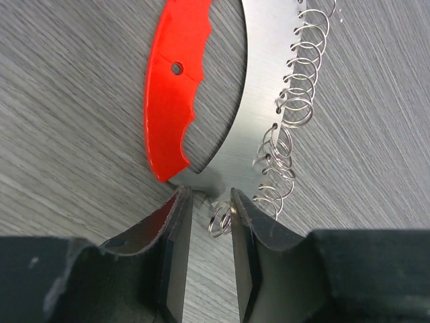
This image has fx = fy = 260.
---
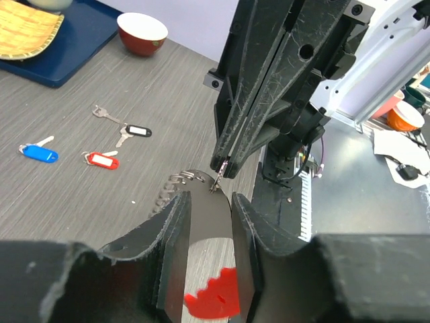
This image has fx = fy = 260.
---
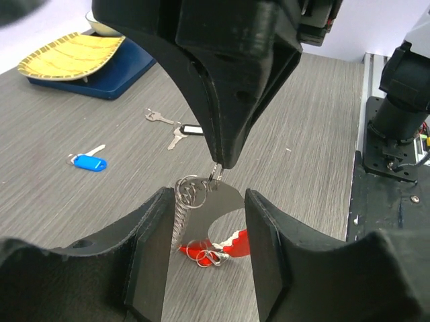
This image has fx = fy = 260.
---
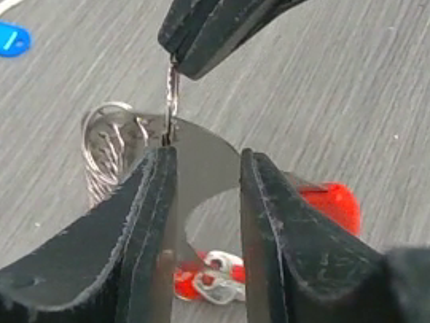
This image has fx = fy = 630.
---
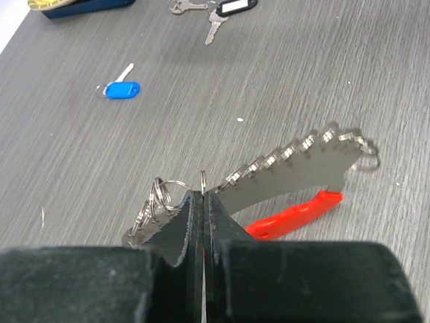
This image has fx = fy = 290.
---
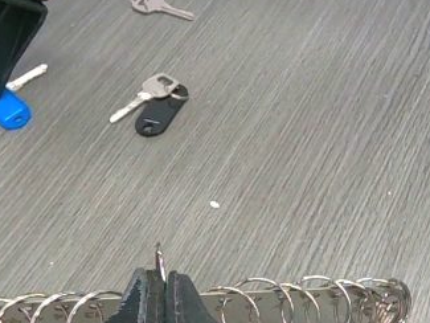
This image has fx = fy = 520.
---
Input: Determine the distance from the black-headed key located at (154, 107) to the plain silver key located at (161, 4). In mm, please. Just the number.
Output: 113
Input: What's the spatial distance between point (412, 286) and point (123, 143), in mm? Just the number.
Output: 184
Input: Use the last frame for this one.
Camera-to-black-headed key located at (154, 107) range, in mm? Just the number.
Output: 342
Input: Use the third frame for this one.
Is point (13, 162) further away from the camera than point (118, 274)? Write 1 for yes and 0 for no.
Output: 1
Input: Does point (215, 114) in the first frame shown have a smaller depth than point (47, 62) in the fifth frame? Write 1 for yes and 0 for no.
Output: 1
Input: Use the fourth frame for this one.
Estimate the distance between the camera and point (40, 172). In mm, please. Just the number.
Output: 333
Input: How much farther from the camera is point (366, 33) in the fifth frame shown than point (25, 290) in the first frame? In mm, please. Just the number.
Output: 224
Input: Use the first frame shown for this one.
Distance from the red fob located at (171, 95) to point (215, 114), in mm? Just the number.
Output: 29
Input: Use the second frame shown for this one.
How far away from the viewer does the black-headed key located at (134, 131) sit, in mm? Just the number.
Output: 497
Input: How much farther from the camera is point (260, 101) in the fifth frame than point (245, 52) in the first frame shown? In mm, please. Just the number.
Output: 110
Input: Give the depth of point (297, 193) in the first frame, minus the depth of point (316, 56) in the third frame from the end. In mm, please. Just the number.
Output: -165
